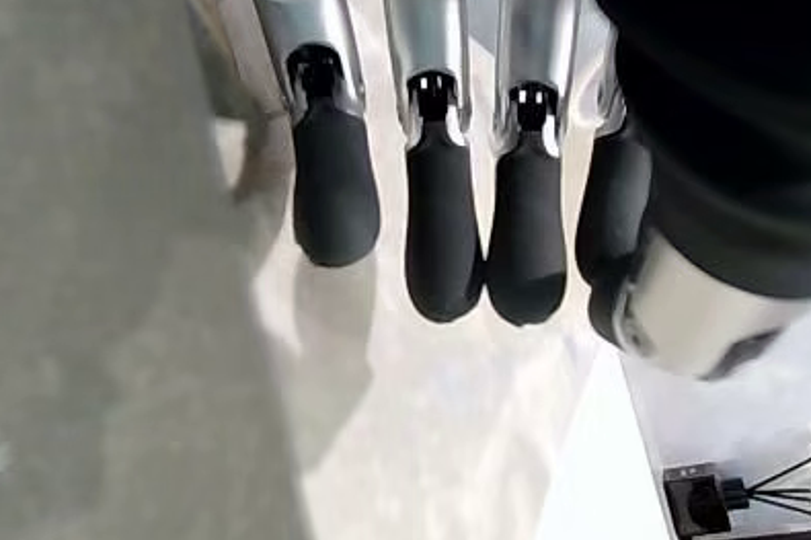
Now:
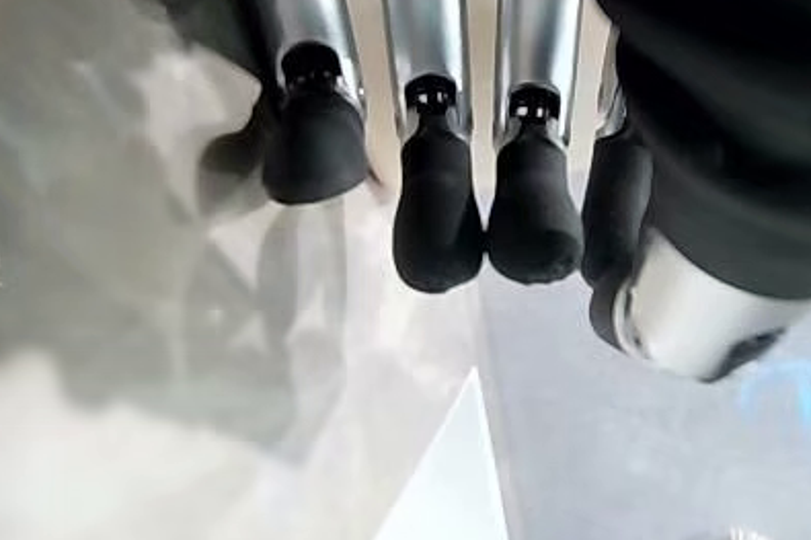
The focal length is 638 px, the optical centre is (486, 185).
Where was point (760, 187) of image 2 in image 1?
on the gripper
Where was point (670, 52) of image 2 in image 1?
on the gripper
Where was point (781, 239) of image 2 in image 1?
on the gripper
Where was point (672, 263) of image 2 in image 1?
on the gripper
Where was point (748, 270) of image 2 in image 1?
on the gripper
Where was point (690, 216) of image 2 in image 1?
on the gripper
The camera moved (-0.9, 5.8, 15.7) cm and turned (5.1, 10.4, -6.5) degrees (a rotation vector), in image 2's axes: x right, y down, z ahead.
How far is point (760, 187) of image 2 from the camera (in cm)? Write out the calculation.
Same point in image 1: it moves with the camera, so can't triangulate
Depth: about 6.8 cm
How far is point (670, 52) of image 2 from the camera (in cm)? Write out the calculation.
Same point in image 1: it moves with the camera, so can't triangulate
Depth: about 6.5 cm
